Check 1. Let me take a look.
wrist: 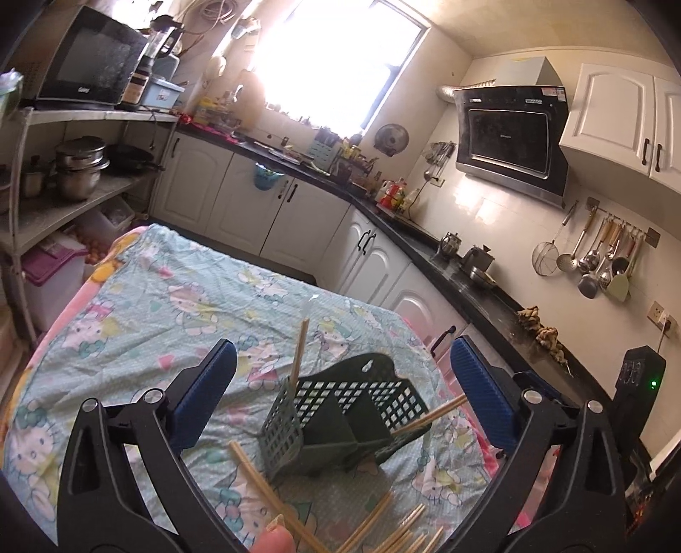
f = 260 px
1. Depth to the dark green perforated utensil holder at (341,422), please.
~0.24 metres
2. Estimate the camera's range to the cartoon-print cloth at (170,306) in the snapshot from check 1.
~0.37 metres
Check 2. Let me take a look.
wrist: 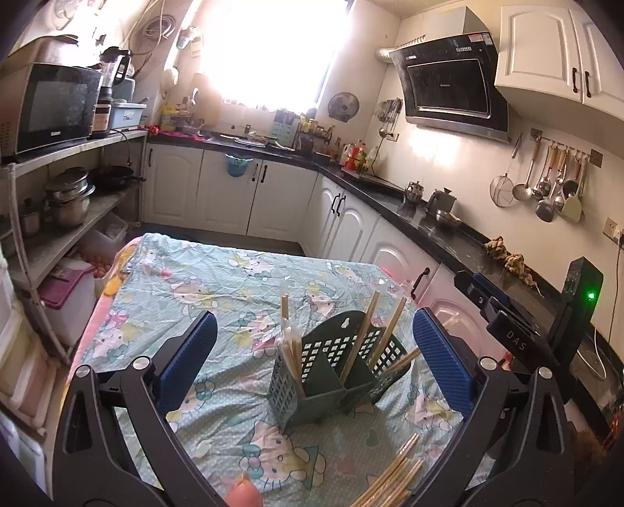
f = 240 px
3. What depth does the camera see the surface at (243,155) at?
~1.47 metres
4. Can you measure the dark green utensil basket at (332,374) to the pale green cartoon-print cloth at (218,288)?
~0.32 metres
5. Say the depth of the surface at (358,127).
~2.09 metres
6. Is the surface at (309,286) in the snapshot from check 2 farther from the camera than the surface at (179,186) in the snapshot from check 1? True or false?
false
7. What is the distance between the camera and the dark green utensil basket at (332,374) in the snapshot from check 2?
~0.27 metres
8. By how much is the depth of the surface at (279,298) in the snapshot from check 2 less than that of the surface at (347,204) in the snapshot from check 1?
1.19 metres
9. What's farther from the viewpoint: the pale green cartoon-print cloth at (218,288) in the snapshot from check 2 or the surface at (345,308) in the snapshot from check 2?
the surface at (345,308) in the snapshot from check 2
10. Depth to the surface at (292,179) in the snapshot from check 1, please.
~1.53 metres
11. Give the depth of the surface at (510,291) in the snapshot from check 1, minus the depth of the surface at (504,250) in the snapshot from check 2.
0.32 metres
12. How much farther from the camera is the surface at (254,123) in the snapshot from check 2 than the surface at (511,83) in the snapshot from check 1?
0.91 metres
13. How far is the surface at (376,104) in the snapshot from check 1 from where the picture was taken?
~1.97 metres
